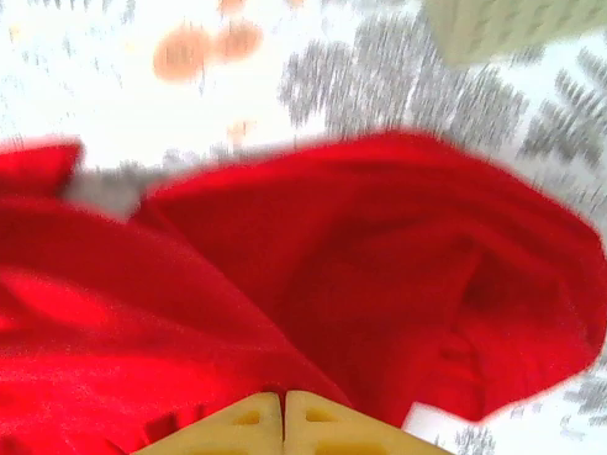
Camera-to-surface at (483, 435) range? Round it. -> 0.23 meters
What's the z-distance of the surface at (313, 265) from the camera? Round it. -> 0.26 meters
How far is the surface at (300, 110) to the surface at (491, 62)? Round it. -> 0.11 meters
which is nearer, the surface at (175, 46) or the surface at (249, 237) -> the surface at (249, 237)
